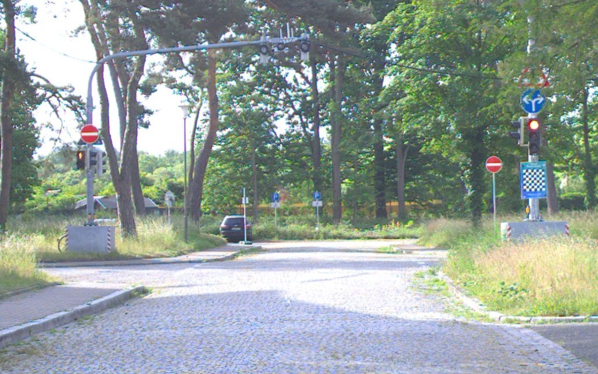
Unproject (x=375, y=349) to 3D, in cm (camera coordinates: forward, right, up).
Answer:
(2090, 81, -169)

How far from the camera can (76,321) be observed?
1089 inches

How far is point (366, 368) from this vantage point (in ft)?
60.9

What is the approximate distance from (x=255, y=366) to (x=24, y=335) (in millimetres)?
5421

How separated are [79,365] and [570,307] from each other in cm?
959

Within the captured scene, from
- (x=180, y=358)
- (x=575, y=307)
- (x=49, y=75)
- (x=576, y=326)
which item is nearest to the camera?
(x=180, y=358)

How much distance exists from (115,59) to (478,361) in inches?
2029

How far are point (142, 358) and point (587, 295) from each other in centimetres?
937

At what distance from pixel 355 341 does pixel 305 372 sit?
4073 mm

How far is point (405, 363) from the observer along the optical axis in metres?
19.3

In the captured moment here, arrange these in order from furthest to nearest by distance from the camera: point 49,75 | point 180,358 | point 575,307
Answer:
point 49,75 → point 575,307 → point 180,358

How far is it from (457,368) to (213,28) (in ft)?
157

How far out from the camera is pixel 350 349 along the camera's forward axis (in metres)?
20.7

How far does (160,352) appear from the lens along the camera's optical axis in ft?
69.7

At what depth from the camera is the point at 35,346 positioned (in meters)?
23.5

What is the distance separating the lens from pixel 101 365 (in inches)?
780

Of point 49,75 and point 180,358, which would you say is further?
point 49,75

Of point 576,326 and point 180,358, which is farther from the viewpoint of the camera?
point 576,326

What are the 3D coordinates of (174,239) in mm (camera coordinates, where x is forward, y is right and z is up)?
(69440, -4327, -1833)

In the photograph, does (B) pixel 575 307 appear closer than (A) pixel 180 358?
No

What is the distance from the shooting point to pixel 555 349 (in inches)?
847

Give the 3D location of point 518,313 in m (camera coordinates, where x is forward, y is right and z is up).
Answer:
(28.46, 3.14, -1.80)

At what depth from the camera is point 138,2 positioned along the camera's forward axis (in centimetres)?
6615
